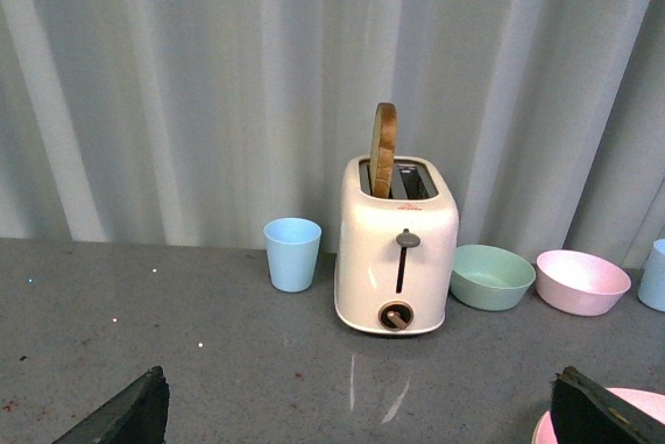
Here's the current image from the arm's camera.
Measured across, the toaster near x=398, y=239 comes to 12.8cm.
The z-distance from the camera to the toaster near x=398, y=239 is 47.1cm.
